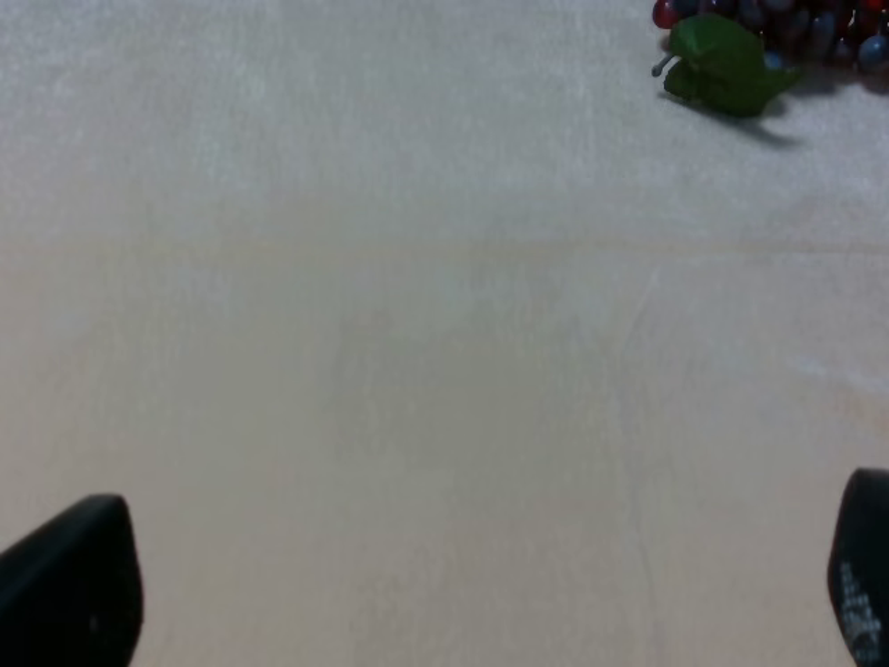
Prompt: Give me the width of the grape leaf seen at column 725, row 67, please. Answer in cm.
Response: 6.5 cm.

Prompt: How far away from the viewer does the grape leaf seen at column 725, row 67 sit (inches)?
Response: 17.2 in.

